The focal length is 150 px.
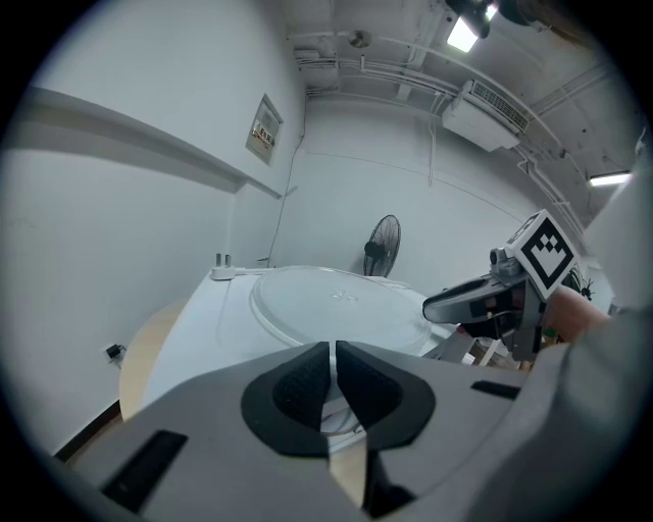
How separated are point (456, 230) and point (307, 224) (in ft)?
6.295

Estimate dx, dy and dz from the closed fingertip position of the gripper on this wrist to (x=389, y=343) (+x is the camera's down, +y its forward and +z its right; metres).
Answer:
(0.025, 0.029, 0.053)

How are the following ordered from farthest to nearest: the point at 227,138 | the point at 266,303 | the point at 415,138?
the point at 415,138 → the point at 227,138 → the point at 266,303

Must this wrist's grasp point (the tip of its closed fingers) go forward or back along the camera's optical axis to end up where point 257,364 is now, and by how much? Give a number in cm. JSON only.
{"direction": "back", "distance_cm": 3.7}

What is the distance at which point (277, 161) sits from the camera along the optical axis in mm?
1397

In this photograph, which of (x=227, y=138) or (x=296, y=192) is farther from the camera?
(x=296, y=192)

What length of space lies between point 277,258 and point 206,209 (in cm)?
104.8

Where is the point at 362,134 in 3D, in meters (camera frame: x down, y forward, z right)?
(-1.645, 1.568, 0.429)

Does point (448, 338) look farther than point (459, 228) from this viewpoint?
No

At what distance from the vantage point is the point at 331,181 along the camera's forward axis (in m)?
1.710

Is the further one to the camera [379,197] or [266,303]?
[379,197]

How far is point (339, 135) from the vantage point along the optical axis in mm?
1601

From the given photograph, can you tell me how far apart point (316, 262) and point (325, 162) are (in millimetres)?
1243

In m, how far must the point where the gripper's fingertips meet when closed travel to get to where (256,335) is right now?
0.072

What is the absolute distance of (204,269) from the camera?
100.9cm

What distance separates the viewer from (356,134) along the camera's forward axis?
1.576 m

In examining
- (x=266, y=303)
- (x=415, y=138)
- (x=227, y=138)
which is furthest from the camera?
(x=415, y=138)

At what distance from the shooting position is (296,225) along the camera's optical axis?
1.809m

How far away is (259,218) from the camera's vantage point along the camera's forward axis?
58.31 inches

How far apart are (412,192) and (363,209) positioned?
0.659m

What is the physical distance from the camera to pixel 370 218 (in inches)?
68.16

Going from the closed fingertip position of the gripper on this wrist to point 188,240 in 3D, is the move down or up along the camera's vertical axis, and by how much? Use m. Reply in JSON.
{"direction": "up", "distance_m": 0.218}

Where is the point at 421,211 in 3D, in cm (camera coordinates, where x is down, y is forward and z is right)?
(-65.0, 165.8, 113.8)

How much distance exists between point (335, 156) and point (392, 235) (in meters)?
1.178

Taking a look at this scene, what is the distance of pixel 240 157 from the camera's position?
90.7 centimetres

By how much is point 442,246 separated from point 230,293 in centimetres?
220.2

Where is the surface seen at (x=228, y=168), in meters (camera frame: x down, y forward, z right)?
(-0.705, 0.902, -0.735)
